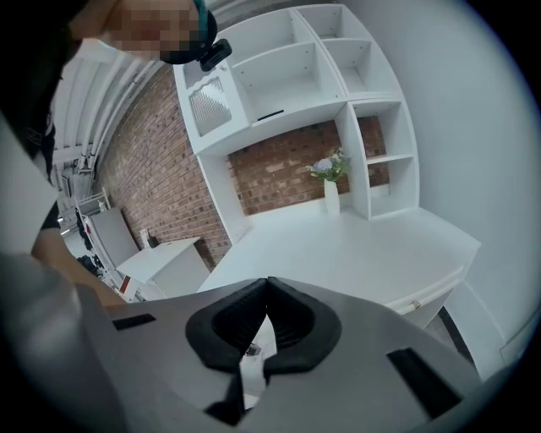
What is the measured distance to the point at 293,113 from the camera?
1.344 feet

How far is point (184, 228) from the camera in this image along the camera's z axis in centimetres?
112.1

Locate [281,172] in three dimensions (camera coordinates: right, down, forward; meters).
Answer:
(0.092, -0.253, 0.775)

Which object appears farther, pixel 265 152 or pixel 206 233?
pixel 206 233

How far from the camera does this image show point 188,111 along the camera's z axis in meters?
0.446

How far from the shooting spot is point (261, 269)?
43.9 cm

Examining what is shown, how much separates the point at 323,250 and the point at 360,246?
5.14 inches

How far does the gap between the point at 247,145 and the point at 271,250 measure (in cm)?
58.6

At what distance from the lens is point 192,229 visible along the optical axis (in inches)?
43.35

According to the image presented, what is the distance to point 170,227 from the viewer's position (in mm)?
1169

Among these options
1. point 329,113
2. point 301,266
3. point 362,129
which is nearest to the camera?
point 301,266

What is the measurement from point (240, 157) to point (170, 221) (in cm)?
100.1

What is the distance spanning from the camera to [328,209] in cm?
65.2

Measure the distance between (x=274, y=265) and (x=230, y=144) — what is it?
0.578 meters

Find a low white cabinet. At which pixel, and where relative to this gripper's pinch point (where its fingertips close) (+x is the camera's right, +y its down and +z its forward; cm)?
[164,262], offset (-75.3, 31.2, 65.3)

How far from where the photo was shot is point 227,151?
68.1cm

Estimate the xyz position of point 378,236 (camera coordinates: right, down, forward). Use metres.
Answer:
(0.404, 0.084, 0.374)

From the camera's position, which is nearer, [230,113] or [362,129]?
[230,113]
